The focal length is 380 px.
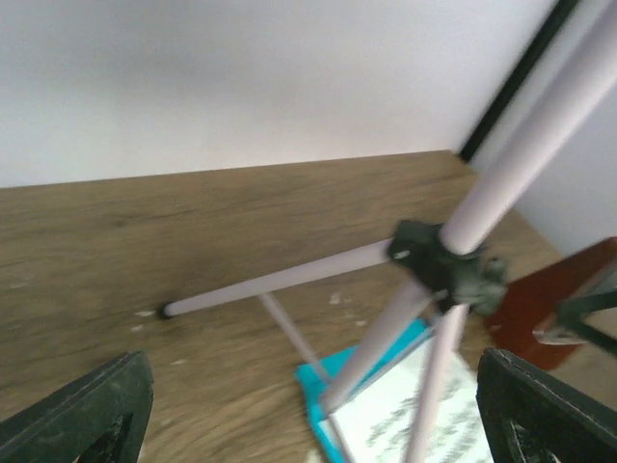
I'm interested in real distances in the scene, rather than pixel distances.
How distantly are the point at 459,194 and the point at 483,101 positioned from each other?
0.229 m

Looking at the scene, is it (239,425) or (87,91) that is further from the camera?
(87,91)

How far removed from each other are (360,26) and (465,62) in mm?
267

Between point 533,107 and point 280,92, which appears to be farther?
point 280,92

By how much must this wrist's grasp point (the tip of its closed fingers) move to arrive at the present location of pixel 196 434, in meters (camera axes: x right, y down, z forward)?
(-0.110, 0.154, 0.258)

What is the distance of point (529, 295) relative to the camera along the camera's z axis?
481 millimetres

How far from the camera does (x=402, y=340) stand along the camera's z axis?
1.577 feet

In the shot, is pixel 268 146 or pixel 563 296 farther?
pixel 268 146

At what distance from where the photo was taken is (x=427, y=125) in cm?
79.8

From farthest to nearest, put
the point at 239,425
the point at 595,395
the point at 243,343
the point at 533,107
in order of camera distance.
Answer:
the point at 595,395
the point at 243,343
the point at 239,425
the point at 533,107

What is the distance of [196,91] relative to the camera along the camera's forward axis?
51.6cm

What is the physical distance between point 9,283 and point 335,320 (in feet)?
1.219

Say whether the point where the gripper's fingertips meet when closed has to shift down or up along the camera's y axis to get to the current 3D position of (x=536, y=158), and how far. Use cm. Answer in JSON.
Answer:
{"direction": "up", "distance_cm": 6.8}

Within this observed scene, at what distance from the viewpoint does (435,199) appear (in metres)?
0.735

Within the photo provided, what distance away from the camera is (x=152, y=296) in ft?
1.440

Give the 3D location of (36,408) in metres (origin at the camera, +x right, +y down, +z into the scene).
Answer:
(-0.047, 0.029, 0.063)

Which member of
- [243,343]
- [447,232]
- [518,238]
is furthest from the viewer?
[518,238]

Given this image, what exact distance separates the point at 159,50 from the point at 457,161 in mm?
667

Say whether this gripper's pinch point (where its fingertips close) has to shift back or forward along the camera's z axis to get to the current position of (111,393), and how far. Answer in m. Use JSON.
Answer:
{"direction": "back", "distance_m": 0.019}

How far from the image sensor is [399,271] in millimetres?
573

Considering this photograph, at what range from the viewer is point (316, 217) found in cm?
60.9

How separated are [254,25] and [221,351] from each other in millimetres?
408

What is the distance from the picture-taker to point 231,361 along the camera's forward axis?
16.17 inches

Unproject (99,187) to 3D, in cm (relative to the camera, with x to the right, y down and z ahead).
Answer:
(-30.2, -6.7, 53.3)

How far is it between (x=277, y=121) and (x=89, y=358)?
1.392 feet

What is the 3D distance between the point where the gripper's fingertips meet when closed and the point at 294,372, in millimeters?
347

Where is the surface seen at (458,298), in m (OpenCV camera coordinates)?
(0.077, 0.034, 0.200)
